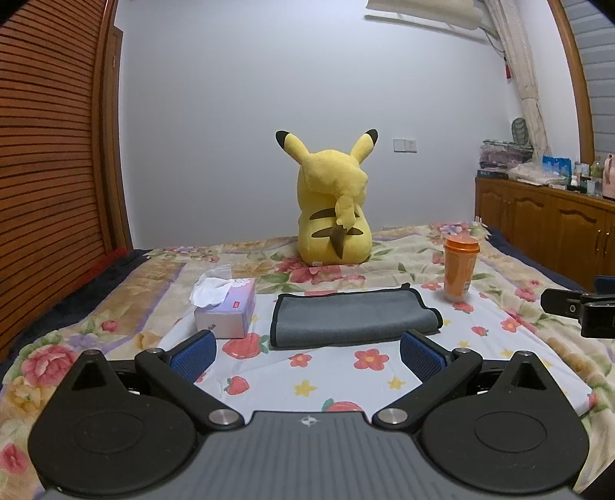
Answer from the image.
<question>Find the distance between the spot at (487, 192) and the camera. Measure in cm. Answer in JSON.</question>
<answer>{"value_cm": 170.0}</answer>
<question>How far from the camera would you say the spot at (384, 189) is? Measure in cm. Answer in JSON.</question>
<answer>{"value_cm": 183.4}</answer>
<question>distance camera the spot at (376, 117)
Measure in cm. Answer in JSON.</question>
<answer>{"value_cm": 166.5}</answer>
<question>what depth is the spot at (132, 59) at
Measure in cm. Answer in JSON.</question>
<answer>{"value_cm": 134.1}</answer>
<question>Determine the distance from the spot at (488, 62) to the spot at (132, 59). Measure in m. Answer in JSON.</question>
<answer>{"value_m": 2.701}</answer>
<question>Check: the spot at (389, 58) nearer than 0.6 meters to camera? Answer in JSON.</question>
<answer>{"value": false}</answer>
